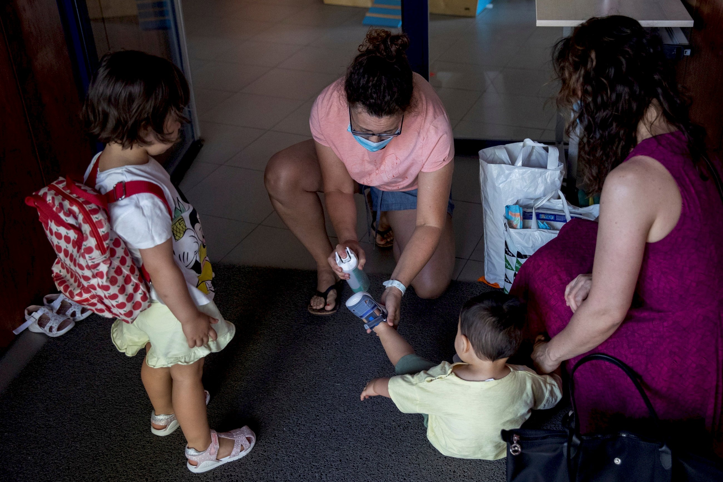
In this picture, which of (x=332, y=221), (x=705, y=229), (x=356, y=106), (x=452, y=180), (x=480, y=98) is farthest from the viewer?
(x=480, y=98)

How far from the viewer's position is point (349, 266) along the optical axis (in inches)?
64.1

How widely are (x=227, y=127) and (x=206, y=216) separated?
3.01ft

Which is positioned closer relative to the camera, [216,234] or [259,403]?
[259,403]

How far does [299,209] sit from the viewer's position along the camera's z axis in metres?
2.15

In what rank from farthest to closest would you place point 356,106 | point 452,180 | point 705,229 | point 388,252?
point 452,180
point 388,252
point 356,106
point 705,229

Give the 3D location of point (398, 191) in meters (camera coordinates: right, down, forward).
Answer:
(0.12, -0.16, 2.11)

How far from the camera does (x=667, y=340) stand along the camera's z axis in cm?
134

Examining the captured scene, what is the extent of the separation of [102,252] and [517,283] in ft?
3.65

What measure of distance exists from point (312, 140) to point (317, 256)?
0.41 meters

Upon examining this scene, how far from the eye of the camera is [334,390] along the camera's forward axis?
74.2 inches

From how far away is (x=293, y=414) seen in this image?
1.81 meters

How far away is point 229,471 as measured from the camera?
1659 millimetres

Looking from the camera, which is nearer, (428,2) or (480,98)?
(428,2)

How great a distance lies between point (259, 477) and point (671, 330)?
1060 millimetres

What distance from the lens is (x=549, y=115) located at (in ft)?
11.2

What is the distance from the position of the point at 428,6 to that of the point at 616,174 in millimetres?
1725

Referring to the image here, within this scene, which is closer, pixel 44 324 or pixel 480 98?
pixel 44 324

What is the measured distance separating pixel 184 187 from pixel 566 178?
172cm

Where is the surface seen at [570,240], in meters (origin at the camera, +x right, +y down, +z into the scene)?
(0.58, 0.00, 1.74)

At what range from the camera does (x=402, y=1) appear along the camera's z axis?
8.77ft

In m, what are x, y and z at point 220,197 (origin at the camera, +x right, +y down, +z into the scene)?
(-0.65, -0.20, 2.89)

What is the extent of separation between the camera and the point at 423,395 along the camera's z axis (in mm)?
1507
